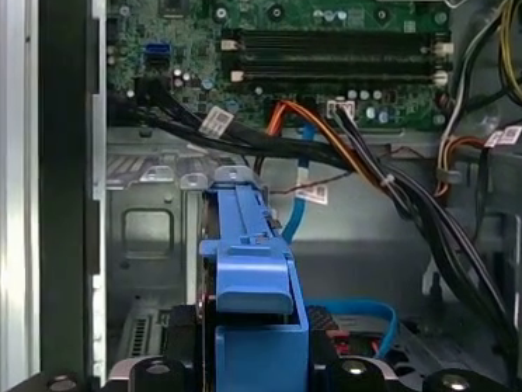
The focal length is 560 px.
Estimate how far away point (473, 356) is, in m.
0.36
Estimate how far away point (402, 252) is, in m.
0.41
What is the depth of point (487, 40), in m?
0.40
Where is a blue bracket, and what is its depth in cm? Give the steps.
Position in the image: (261, 346)
Edges: (217, 311), (302, 304)
Apparent span = √((302 - 217)² + (311 - 304)²) = 85 px
Physical span ≈ 2.1 cm
Distance = focal length · physical span / apparent span = 560 · 2.1 / 85 = 13.8 cm
